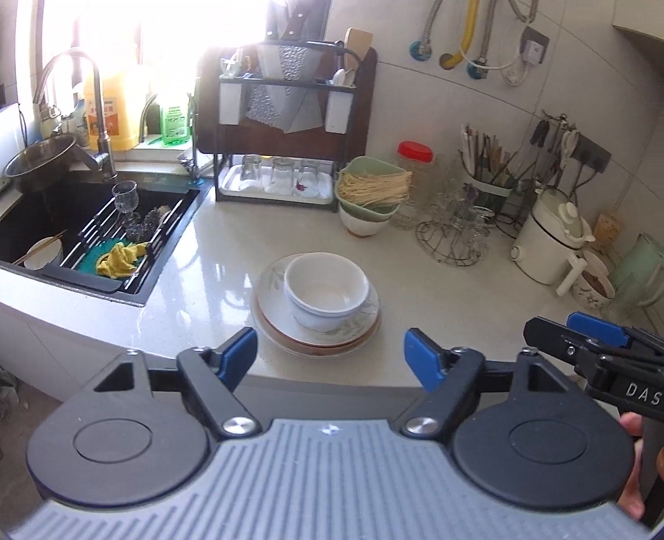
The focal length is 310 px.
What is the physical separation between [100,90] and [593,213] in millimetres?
1660

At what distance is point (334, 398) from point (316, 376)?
5.7cm

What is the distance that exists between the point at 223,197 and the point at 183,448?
2.326 ft

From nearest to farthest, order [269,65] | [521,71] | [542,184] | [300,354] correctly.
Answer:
1. [300,354]
2. [269,65]
3. [521,71]
4. [542,184]

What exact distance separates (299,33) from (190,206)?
44.5cm

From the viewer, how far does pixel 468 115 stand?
71.6 cm

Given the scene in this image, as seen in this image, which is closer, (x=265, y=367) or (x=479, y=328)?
(x=265, y=367)

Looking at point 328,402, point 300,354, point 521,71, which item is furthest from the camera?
point 521,71

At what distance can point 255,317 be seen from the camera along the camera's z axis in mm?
434

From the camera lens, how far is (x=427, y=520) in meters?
0.034

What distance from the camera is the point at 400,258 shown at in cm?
64.7

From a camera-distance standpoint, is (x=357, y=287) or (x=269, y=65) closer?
(x=357, y=287)

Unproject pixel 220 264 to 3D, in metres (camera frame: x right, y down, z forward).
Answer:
(-0.206, 0.006, 0.548)

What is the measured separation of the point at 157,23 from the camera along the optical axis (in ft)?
1.999

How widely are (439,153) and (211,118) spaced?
58.8 centimetres

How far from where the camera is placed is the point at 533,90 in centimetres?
64.3

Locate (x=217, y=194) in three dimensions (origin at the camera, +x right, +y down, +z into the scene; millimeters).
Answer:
(-265, -153, 676)

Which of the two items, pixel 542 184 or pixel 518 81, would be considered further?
pixel 542 184

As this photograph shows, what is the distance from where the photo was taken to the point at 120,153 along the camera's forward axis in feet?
2.491

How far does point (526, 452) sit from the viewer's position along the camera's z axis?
44mm

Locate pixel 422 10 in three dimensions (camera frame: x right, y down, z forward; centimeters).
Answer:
(21.1, -59.1, 53.8)

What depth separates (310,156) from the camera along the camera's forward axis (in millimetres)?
702

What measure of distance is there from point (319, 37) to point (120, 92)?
1.841 ft
